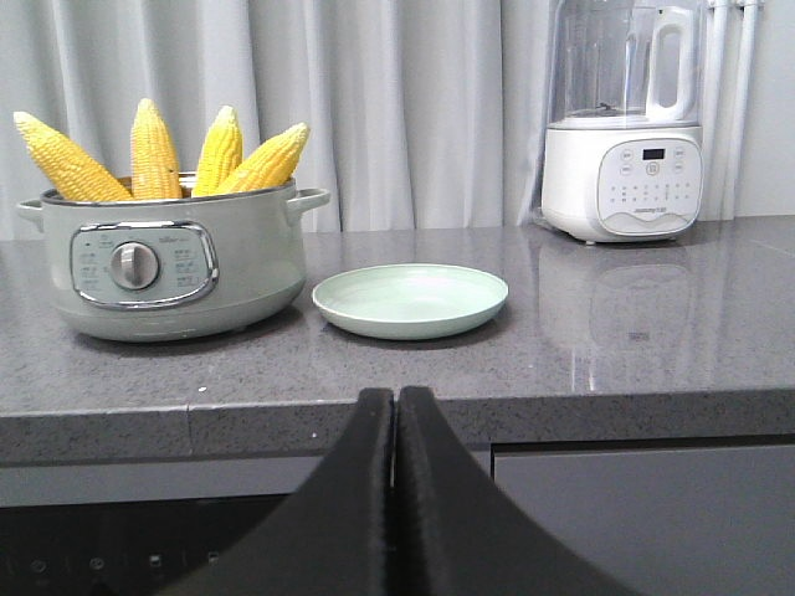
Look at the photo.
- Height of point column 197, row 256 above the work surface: 87 mm
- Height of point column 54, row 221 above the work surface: 117 mm
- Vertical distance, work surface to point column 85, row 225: 116 mm
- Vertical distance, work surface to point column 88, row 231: 112 mm
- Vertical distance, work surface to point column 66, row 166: 159 mm
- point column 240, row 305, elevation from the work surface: 36 mm
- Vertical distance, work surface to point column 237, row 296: 45 mm
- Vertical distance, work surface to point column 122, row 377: 0 mm
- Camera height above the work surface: 214 mm
